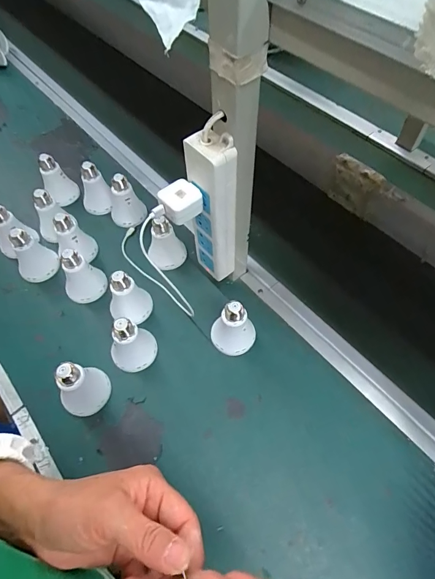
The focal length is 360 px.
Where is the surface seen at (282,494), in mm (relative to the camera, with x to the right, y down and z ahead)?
(79, 250, 442)

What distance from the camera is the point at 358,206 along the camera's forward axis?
65.8 centimetres

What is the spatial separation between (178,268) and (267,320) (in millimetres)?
174

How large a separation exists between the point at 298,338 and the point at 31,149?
2.442 ft

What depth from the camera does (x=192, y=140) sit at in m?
0.390

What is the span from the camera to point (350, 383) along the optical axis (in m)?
0.502

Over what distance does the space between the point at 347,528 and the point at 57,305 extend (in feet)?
1.669

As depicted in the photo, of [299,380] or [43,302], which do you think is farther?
[43,302]

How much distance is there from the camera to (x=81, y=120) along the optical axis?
86.6 cm

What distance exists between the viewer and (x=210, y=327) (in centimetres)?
54.9

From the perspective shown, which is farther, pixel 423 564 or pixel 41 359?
pixel 41 359

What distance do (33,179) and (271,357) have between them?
2.052 ft

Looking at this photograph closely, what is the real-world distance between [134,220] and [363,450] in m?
0.507

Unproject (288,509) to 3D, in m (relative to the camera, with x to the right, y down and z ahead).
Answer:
(0.084, 0.262, 0.433)

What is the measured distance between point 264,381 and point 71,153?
64.8 centimetres

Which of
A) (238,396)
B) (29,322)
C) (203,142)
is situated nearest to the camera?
(203,142)

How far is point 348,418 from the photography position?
0.479m

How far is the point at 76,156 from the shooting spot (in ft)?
2.574

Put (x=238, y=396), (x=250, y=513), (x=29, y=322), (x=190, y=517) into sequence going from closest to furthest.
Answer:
(x=190, y=517)
(x=250, y=513)
(x=238, y=396)
(x=29, y=322)

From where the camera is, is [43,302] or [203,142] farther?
[43,302]

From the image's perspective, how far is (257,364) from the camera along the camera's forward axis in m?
0.528

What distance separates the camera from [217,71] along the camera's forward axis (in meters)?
0.335

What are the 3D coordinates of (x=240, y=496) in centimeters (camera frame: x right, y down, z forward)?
(2.8, 25.4, 44.5)
